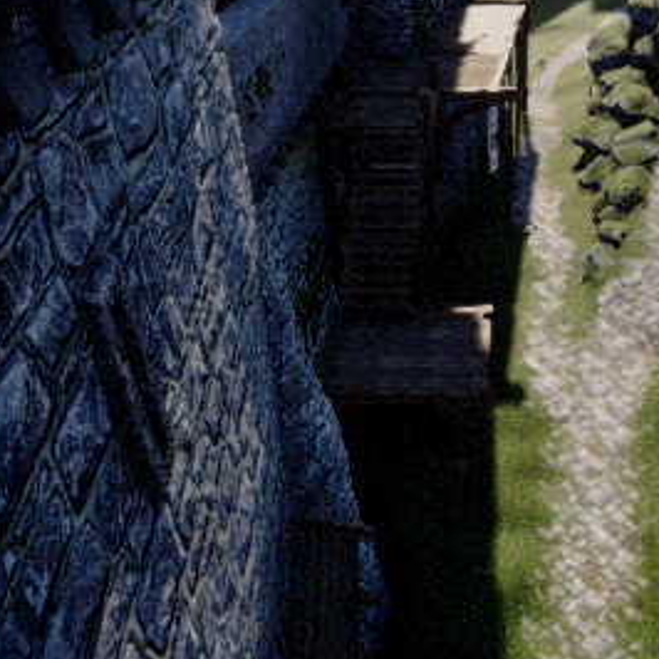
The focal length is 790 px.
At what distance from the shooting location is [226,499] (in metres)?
8.68

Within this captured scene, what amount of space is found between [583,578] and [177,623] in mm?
12423

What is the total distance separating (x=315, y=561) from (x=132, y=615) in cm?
681

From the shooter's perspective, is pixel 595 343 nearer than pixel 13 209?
No

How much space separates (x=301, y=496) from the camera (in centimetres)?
1341

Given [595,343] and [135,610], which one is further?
[595,343]

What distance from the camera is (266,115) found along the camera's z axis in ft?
58.5

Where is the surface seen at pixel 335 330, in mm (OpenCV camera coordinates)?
(268, 42, 19617)

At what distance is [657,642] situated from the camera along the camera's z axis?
48.6 feet

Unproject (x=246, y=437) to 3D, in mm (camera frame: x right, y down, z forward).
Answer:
(-955, 1336, 10002)

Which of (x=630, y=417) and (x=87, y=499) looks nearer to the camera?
(x=87, y=499)

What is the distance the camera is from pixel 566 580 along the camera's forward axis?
54.4 ft

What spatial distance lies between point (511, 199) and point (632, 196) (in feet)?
17.8

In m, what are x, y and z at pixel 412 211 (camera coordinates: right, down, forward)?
(2.29, -3.09, 20.83)

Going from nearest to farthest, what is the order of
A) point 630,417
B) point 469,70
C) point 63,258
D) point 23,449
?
point 23,449, point 63,258, point 630,417, point 469,70

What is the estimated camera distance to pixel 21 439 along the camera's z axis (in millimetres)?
4328

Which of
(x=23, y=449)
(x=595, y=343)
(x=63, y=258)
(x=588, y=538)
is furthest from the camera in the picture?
(x=595, y=343)

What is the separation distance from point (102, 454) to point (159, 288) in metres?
1.95

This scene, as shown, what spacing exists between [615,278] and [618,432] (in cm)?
660

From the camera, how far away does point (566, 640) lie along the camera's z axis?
15.5m

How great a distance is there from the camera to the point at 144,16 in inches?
286

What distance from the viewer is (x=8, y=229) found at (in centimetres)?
442

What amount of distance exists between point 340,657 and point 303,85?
47.4 feet
